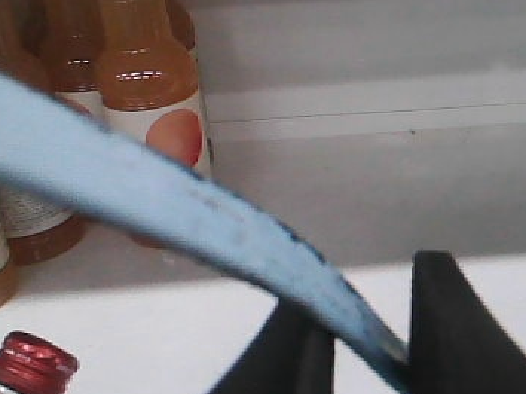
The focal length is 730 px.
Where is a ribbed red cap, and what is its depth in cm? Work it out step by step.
Location: (28, 363)
Endpoints: (0, 350), (66, 383)
Apparent size = √((66 − 0)² + (383 − 350)²) = 74 px
Real size ≈ 2.7 cm
Depth = focal length × real size / apparent size = 730 × 2.7 / 74 = 26.6 cm
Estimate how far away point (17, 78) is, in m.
0.463
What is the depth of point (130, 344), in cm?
42.0
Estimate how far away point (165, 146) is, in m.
0.485
